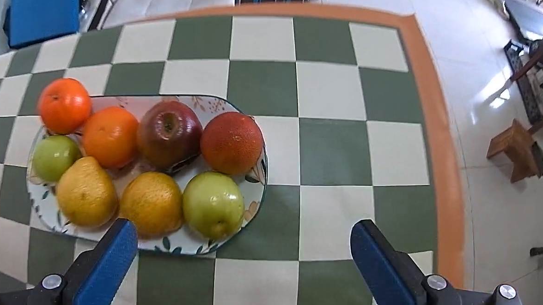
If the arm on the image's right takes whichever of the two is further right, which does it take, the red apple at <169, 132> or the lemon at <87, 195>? the red apple
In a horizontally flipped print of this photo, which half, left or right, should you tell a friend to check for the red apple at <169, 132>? right
